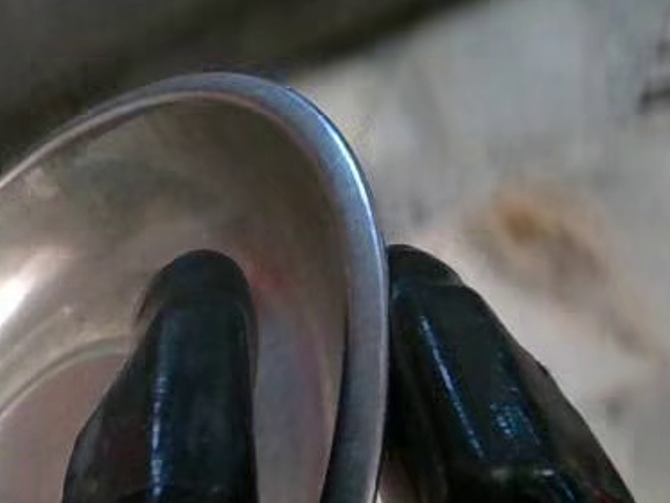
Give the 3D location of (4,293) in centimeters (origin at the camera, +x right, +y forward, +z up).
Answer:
(-8.9, 18.4, -1.1)

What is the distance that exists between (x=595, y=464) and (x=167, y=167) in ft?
0.388

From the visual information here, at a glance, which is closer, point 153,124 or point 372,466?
point 372,466

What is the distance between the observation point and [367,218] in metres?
0.090

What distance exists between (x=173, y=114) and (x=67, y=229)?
0.175 ft

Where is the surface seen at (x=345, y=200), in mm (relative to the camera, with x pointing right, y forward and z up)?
(1, 94, 6)

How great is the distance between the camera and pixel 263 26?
0.978 metres

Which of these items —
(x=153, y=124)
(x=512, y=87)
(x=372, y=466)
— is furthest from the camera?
(x=512, y=87)

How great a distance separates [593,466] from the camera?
64mm

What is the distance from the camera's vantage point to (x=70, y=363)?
0.177 m

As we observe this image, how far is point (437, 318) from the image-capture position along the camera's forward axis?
76mm

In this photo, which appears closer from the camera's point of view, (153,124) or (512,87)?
(153,124)

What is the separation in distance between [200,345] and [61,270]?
12.6 centimetres

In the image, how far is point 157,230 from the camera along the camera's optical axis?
0.555 ft

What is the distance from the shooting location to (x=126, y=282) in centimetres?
17.5

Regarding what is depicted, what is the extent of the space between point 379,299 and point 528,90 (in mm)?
840

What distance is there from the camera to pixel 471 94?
2.863 ft

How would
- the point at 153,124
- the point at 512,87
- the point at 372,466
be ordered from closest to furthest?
the point at 372,466 → the point at 153,124 → the point at 512,87

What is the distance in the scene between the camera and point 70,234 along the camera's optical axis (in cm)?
18.0

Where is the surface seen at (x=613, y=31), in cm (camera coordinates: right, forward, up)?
(32.3, 89.3, 25.6)

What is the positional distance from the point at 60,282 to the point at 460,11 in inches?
33.17

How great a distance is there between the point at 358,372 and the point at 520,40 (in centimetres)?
89.5
